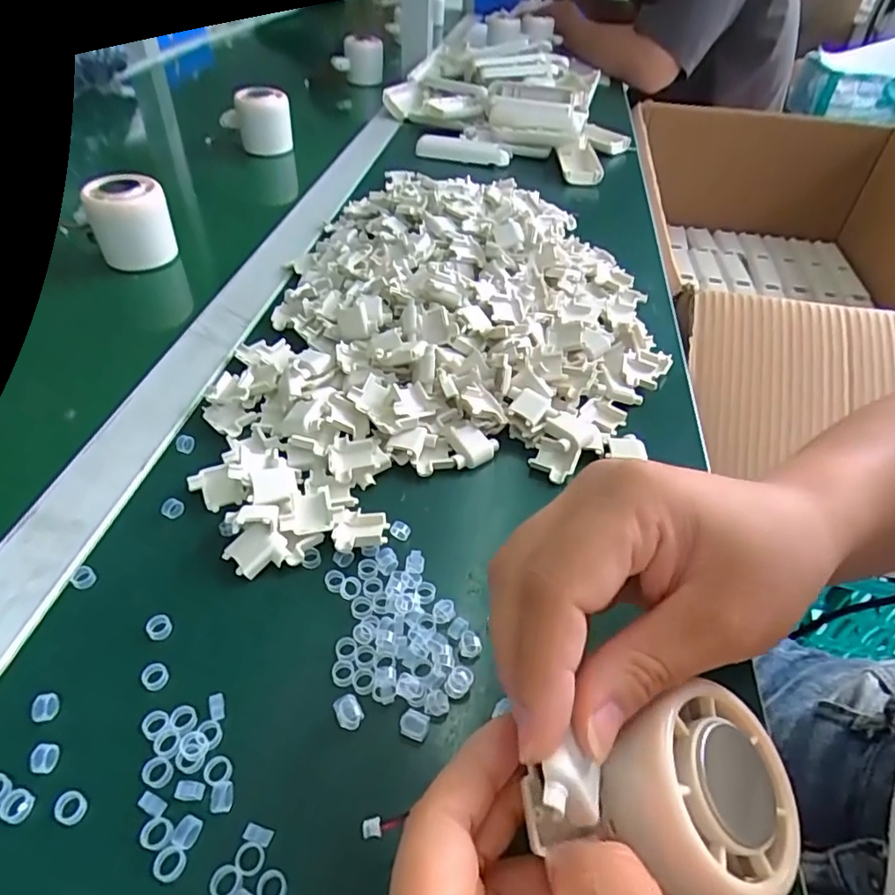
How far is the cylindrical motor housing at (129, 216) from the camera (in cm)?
45.1
